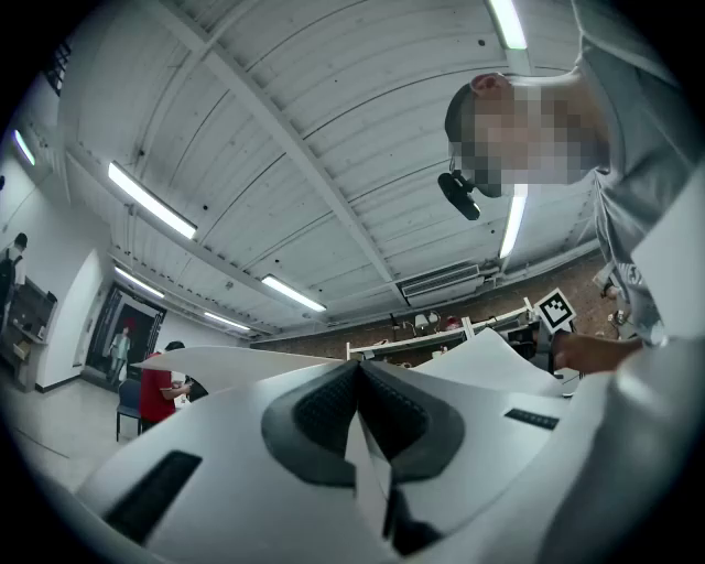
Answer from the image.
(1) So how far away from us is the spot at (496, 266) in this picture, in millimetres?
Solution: Depth: 2519 millimetres.
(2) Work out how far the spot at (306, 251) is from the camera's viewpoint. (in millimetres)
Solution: 2229 millimetres.
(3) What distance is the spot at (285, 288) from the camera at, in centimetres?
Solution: The spot at (285, 288) sits about 222 centimetres away.
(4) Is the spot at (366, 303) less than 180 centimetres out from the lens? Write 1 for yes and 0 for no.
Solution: 0
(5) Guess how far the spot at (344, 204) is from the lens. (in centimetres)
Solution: Looks like 151 centimetres.
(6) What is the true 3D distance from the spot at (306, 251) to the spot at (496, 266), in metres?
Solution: Approximately 3.24 metres.
